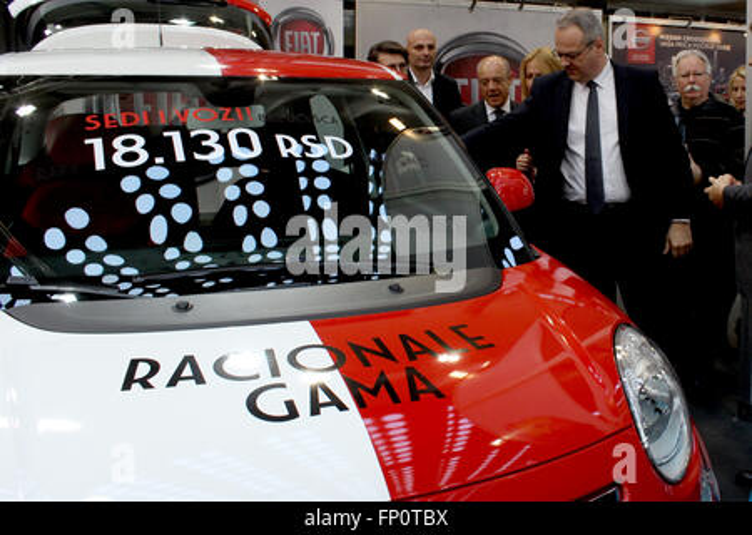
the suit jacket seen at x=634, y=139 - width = 2.1 feet.
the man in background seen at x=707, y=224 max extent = 5.0 feet.
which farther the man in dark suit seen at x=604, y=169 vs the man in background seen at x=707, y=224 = The man in background.
